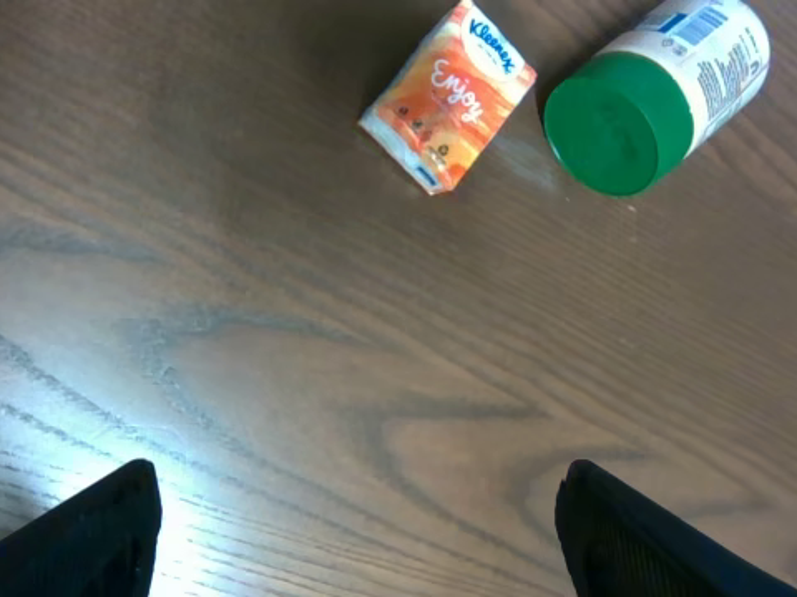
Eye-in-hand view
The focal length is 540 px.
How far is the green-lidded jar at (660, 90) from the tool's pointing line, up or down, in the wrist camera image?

Just 5.2 cm up.

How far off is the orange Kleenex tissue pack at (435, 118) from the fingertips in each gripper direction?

To get to the orange Kleenex tissue pack at (435, 118): 3.5 cm to the right, 4.0 cm up and 17.7 cm forward.

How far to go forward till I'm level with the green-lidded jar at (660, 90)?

17.7 cm in the pointing direction.

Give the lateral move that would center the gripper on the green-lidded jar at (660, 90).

About 13.2 cm to the right.

